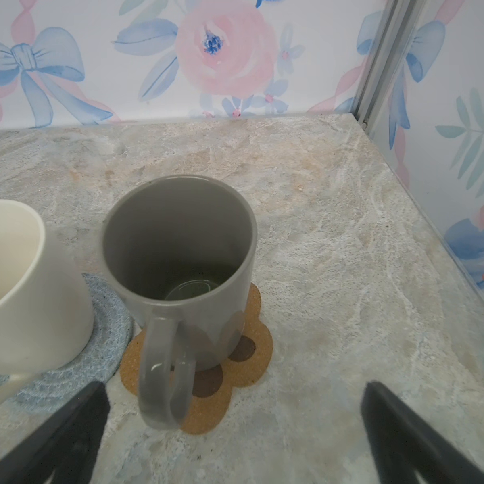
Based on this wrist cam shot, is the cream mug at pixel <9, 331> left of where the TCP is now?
yes

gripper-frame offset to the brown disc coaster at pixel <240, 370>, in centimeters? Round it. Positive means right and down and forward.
1, 9, 8

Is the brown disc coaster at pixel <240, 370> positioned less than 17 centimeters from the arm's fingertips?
yes

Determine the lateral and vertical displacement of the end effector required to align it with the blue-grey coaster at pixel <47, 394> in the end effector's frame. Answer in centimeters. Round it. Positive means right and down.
-13, 9

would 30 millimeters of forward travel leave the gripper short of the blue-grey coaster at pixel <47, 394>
yes

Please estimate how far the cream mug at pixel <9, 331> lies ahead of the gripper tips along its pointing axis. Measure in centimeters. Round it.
4

